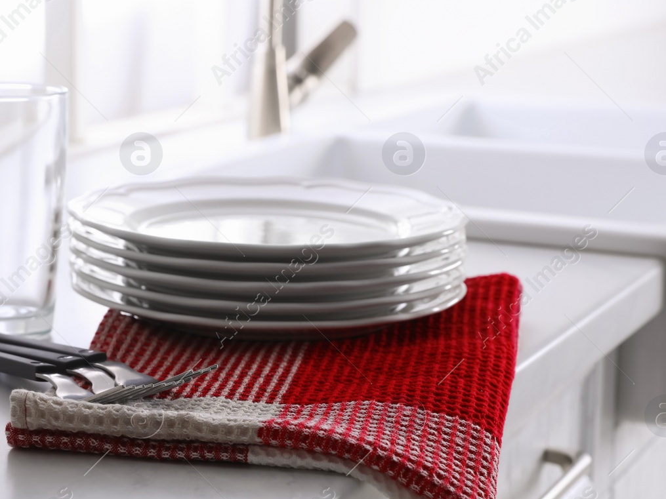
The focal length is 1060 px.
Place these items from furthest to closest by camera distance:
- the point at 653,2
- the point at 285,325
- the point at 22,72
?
the point at 653,2 > the point at 22,72 > the point at 285,325

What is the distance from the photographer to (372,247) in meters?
0.63

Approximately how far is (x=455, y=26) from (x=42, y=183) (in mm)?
1810

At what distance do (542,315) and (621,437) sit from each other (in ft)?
0.97

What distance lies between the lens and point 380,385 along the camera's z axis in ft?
1.88

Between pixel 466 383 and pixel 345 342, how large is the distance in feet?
0.33

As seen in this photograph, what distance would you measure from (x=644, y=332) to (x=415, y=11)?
136 cm

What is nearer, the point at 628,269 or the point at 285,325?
the point at 285,325

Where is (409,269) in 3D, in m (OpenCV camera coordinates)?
(0.05, 0.01, 0.66)

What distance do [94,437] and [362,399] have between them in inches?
5.5

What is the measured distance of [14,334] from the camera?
0.64m

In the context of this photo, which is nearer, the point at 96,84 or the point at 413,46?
the point at 96,84

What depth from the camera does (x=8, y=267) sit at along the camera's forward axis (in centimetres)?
64

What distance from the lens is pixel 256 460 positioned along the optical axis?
492mm

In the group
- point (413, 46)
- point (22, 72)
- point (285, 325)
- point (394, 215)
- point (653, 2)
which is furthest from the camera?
point (653, 2)

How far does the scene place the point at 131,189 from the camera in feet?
2.62

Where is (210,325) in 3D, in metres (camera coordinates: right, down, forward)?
(-0.07, 0.05, 0.63)

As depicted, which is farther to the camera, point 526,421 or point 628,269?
point 628,269

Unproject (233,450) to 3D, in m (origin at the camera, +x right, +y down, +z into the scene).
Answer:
(-0.05, 0.09, 0.49)

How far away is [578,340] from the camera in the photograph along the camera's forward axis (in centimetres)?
73

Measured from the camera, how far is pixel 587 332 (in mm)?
751

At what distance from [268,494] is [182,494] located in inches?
1.5

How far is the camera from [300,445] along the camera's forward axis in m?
0.48
